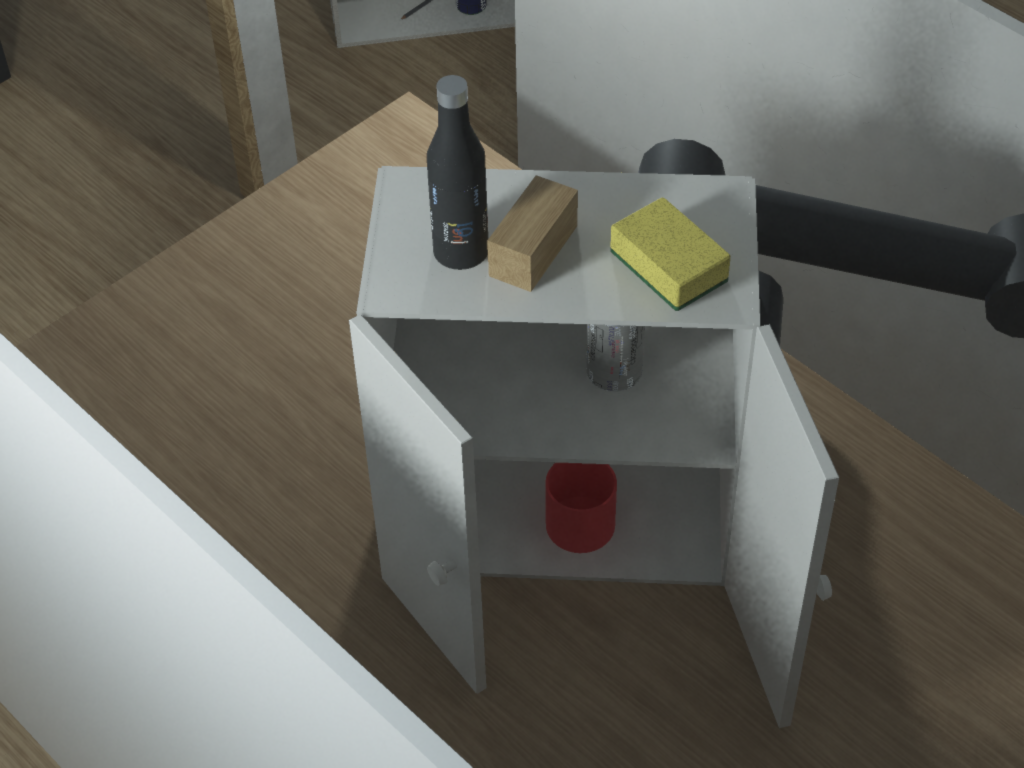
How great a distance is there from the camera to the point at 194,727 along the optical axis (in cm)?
206.9

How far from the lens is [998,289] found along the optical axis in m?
2.225

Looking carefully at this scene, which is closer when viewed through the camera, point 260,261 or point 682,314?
point 682,314

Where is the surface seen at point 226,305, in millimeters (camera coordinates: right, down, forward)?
(-400, -110, 2606)

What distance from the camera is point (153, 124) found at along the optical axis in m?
3.865

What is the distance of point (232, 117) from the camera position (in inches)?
139.78

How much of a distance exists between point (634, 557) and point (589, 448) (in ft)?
0.808

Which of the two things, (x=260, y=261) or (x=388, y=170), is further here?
(x=260, y=261)

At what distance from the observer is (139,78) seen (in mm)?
3958

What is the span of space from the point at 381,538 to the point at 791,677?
511 mm

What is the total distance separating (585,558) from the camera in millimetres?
2314

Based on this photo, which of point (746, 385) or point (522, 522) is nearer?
point (746, 385)

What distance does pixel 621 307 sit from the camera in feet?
6.362

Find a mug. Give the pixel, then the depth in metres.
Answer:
(580, 505), 2.361 metres

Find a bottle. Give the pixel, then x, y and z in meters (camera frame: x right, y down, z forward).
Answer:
(457, 181), at (-0.055, -0.204, 1.878)

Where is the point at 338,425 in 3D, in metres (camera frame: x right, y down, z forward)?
(-0.230, 0.055, 2.465)

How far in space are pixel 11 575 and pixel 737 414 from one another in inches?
37.00

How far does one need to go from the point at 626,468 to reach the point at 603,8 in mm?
792

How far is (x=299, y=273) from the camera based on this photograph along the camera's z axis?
8.670 feet
